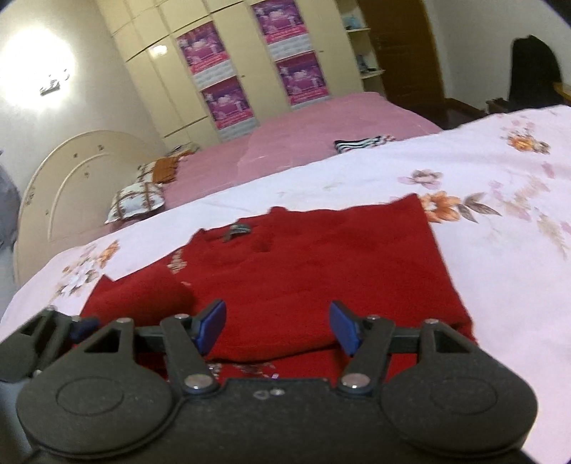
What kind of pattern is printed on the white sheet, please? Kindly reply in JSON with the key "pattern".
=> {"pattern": "floral"}
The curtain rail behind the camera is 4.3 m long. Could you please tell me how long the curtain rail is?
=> The curtain rail is 4.3 m long.
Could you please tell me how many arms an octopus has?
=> An octopus has eight arms.
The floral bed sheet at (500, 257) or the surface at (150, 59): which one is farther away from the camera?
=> The surface at (150, 59)
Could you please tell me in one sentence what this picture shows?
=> A red long-sleeved garment lies spread out on a white floral sheet, with black gripper fingers with blue parts in front of it.
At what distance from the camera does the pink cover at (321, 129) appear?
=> Approx. 123.8 cm
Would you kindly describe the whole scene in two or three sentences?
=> A red garment is laid out on a white sheet printed with flowers and leaves, and the dark jaws of a gripper reach in from the bottom of the view. Behind it is a pink-covered surface, with cream cabinets decorated with purple panels beyond. A dark brown door and part of a dark chair can be seen towards the right.
